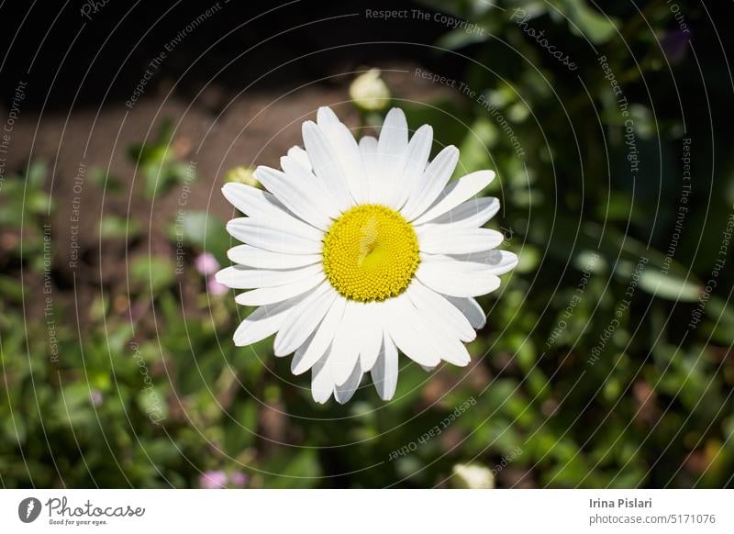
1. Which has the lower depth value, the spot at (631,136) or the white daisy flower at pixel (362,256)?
The white daisy flower at pixel (362,256).
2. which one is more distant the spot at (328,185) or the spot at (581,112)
The spot at (581,112).
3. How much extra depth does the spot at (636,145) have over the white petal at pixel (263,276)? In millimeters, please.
72 millimeters.
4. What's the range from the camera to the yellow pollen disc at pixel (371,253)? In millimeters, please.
223 millimeters.
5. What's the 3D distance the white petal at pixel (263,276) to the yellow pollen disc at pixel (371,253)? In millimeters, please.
25 millimeters.
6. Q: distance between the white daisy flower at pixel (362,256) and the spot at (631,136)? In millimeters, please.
116 millimeters.
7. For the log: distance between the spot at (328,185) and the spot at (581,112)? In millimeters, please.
107 millimeters.
